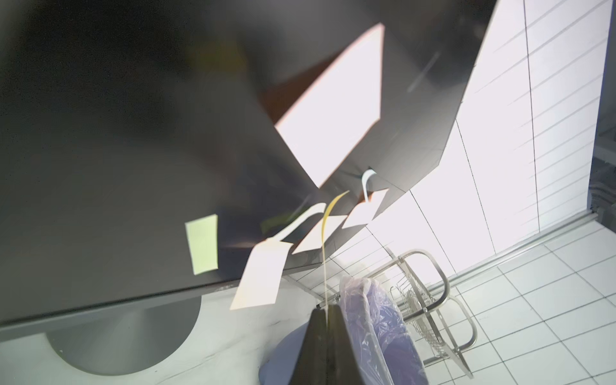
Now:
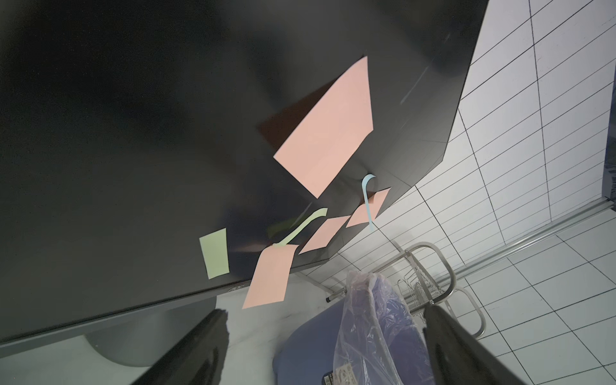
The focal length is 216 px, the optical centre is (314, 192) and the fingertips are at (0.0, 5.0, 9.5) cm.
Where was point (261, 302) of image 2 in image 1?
[251, 304]
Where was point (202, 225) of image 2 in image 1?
[190, 208]
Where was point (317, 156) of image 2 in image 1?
[321, 138]
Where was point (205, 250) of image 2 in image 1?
[192, 239]
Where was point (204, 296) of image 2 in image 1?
[188, 295]
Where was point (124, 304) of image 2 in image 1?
[106, 297]
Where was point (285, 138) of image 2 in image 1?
[289, 105]
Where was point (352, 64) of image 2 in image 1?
[366, 32]
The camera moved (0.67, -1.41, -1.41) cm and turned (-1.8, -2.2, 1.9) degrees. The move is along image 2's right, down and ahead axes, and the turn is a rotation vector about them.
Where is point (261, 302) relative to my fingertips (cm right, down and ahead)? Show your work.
Match in image 1: (251, 304)
Lens distortion: small
Corrected for the turn = (251, 304) rotated by (1.8, 2.2, -1.9) degrees = (264, 296)
Shift in y = 296 - 302 = -6 px, too small to triangulate
Depth by eye ≈ 27.0 cm
Right of the camera ≈ -6.5 cm
Down from the camera ≈ 12.9 cm
Offset = (right, down, depth) - fingertips = (-6.5, 12.9, 27.0) - (0.0, 5.0, 9.5) = (-6.5, 7.9, 17.5) cm
Is that point where the fingertips would close? no
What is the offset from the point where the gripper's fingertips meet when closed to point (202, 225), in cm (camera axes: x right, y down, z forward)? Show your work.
Match in image 1: (190, 208)
Lens distortion: small
Corrected for the turn = (190, 208) rotated by (1.8, 2.2, -1.9) degrees = (202, 205)
Shift in y = 205 - 225 = -20 px
Pixels from centre = 205 - 192 = 13 px
Depth = (focal length × move down - pixels from centre × move ahead) / shift = (216 × (-1.41) - 13 × (-1.41)) / (-20) = (-304.56 - (-18.33)) / (-20) = -286.23 / (-20) = 14.3 cm
Right of the camera ≈ -7.4 cm
Down from the camera ≈ 2.0 cm
Offset = (right, down, depth) - fingertips = (-7.4, 2.0, 14.3) - (0.0, 5.0, 9.5) = (-7.4, -3.0, 4.8) cm
Is that point where the fingertips would close? no
